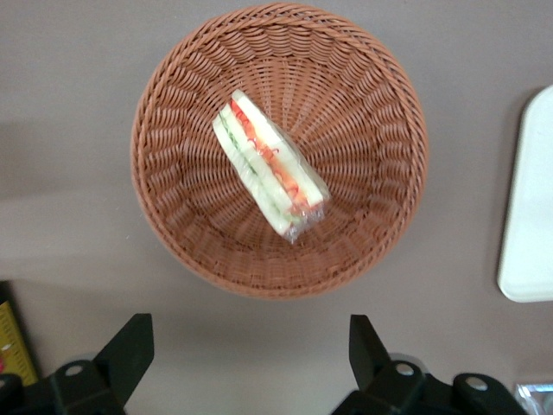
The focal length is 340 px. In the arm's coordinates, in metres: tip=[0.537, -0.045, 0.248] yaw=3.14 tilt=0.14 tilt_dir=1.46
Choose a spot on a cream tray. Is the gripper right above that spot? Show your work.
Cream tray: at (531, 216)
Spot straight below the gripper: (270, 193)
Error right in the image ≈ 0.316 m
Error up in the image ≈ -0.032 m
Image right, in the arm's axes = (cos(yaw), sin(yaw)) = (cos(3.14), sin(3.14)) = (-1.000, 0.002)
Image up, in the arm's axes = (-sin(yaw), cos(yaw)) = (-0.002, -1.000)
Move = error right · image right + error up · image up = 0.316 · (-1.000, 0.002) + (-0.032) · (-0.002, -1.000) = (-0.316, 0.033) m
Target = tip + move = (0.537, -0.045) + (-0.316, 0.033) = (0.221, -0.012) m
Length of the move = √((-0.316)² + 0.033²) = 0.318 m
Lined up (within 0.02 m)? 0.318 ≥ 0.02, so no
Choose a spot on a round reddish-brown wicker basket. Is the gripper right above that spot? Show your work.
Round reddish-brown wicker basket: at (172, 103)
Spot straight below the gripper: (270, 193)
Error right in the image ≈ -0.093 m
Error up in the image ≈ 0.103 m
Image right, in the arm's axes = (cos(yaw), sin(yaw)) = (cos(3.14), sin(3.14)) = (-1.000, 0.002)
Image up, in the arm's axes = (-sin(yaw), cos(yaw)) = (-0.002, -1.000)
Move = error right · image right + error up · image up = -0.093 · (-1.000, 0.002) + 0.103 · (-0.002, -1.000) = (0.093, -0.103) m
Target = tip + move = (0.537, -0.045) + (0.093, -0.103) = (0.630, -0.148) m
Length of the move = √(0.093² + (-0.103)²) = 0.139 m
Lined up (within 0.02 m)? 0.139 ≥ 0.02, so no
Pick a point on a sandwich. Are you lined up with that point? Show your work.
Sandwich: at (270, 164)
Spot straight below the gripper: (270, 193)
Error right in the image ≈ 0.004 m
Error up in the image ≈ 0.051 m
Image right, in the arm's axes = (cos(yaw), sin(yaw)) = (cos(3.14), sin(3.14)) = (-1.000, 0.002)
Image up, in the arm's axes = (-sin(yaw), cos(yaw)) = (-0.002, -1.000)
Move = error right · image right + error up · image up = 0.004 · (-1.000, 0.002) + 0.051 · (-0.002, -1.000) = (-0.004, -0.051) m
Target = tip + move = (0.537, -0.045) + (-0.004, -0.051) = (0.533, -0.096) m
Length of the move = √((-0.004)² + (-0.051)²) = 0.051 m
Lined up (within 0.02 m)? 0.051 ≥ 0.02, so no
